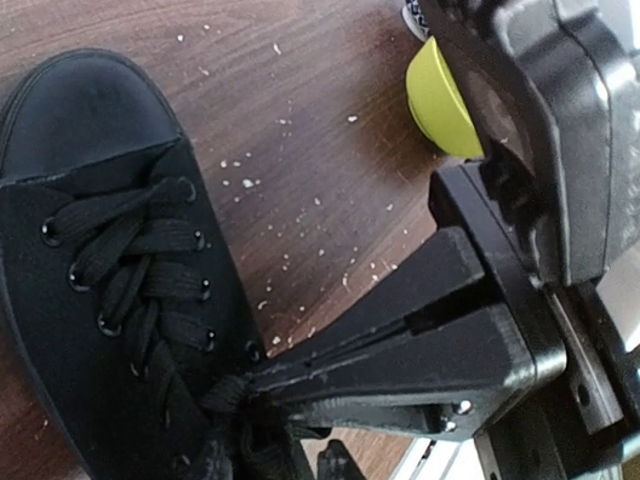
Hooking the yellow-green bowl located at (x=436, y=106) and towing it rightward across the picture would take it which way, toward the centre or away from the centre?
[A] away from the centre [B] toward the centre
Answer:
[A] away from the centre
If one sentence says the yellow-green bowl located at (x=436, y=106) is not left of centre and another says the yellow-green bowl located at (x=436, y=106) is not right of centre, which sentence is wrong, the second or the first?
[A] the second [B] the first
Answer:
[A] the second
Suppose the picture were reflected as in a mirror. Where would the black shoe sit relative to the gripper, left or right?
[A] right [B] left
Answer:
[A] right
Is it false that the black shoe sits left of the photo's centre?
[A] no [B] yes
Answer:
[A] no
